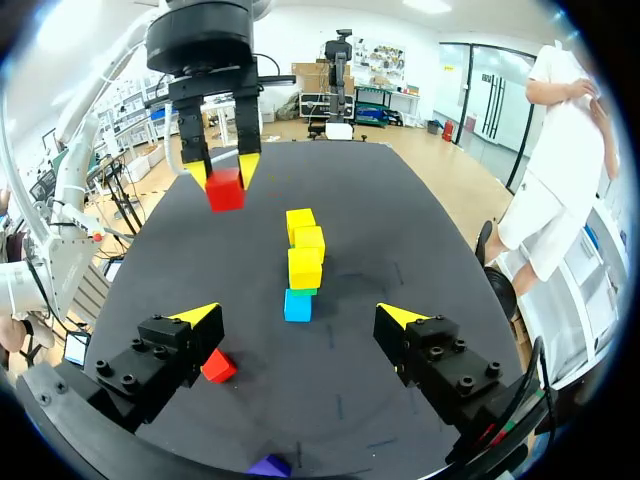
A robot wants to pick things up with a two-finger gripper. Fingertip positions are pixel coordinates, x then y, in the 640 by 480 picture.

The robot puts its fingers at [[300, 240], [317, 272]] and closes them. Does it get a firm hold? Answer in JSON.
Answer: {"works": false, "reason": "too_narrow"}

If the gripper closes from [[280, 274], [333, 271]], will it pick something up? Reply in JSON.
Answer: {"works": true}

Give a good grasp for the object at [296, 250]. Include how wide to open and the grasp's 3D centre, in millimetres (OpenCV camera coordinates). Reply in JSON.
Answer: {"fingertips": [[285, 257], [330, 253]], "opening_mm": 51, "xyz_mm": [2, 26, 242]}

